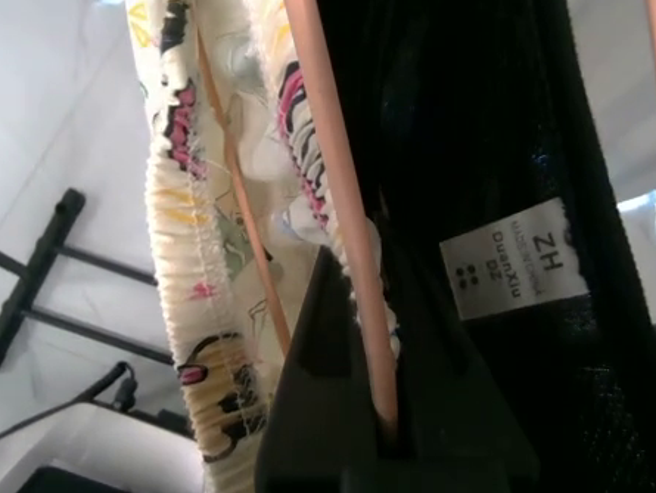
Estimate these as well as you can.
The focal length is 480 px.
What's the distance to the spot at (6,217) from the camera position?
Approximately 1.035 m
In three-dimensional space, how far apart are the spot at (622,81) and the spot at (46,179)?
Approximately 1.276 m
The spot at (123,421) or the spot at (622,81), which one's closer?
The spot at (123,421)
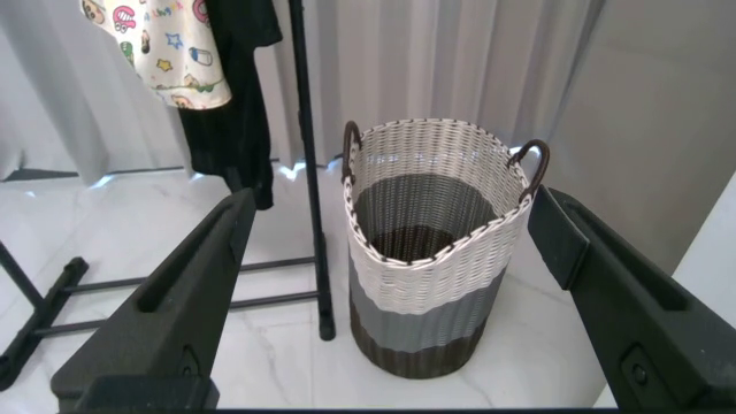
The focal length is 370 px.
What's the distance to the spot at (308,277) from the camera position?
Approximately 1.085 m
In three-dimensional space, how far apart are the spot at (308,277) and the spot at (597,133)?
Approximately 1.075 m
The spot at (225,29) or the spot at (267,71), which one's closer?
The spot at (225,29)
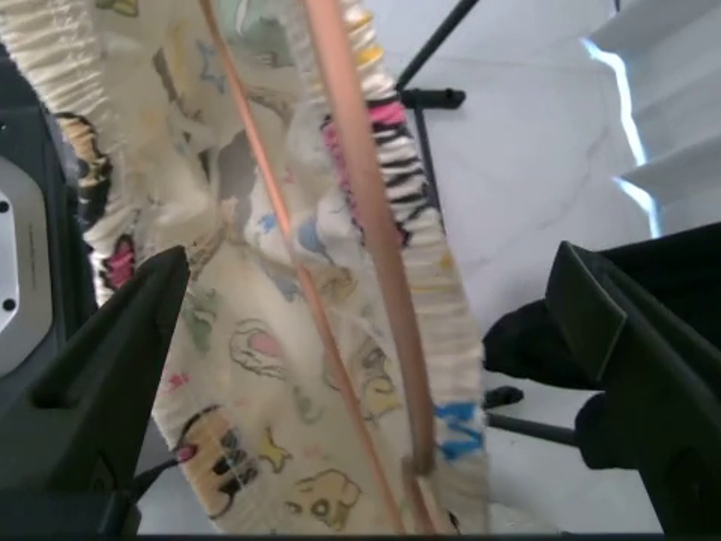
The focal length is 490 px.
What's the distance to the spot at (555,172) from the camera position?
Approximately 1.317 m
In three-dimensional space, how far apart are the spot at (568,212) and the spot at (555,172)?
Approximately 0.113 m
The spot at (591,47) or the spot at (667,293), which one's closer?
The spot at (667,293)
